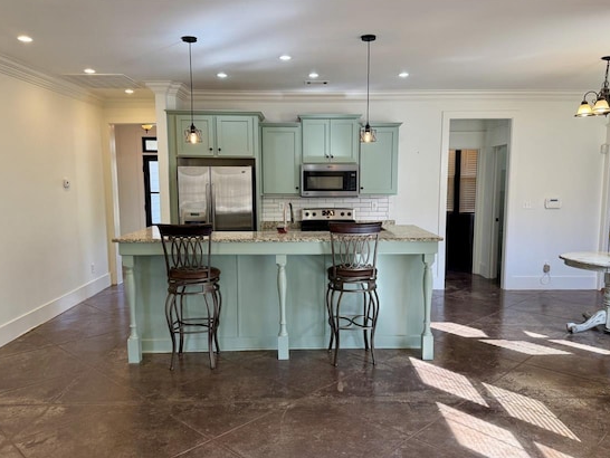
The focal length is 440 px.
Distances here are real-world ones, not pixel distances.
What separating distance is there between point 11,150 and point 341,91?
3743 mm

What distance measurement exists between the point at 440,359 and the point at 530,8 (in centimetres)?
267

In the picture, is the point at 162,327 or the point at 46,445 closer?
the point at 46,445

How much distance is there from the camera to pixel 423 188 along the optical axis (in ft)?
19.6

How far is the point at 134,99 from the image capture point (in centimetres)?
626

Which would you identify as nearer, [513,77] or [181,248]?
[181,248]

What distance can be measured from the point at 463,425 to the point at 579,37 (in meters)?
3.21

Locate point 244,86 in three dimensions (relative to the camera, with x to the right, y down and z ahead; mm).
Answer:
(-749, -1755, 5538)

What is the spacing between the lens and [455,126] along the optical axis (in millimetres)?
6935

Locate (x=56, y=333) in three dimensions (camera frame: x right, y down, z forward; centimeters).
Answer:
(-246, 104, 439)

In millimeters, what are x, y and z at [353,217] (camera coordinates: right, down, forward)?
(649, -154, 5894)

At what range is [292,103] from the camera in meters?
5.95

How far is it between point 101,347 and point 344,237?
2419 millimetres

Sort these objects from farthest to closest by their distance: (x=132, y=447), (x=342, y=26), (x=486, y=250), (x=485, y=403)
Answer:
(x=486, y=250), (x=342, y=26), (x=485, y=403), (x=132, y=447)

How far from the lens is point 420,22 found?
11.0 feet

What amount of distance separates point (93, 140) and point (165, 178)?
4.60 feet

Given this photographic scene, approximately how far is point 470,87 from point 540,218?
6.58ft

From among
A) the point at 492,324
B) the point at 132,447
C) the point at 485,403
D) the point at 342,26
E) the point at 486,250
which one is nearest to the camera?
the point at 132,447

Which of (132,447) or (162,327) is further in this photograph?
(162,327)

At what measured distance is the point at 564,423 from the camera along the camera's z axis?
2587 mm

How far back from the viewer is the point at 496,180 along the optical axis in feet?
22.1

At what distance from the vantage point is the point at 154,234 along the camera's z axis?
3804mm

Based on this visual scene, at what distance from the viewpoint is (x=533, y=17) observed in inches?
126
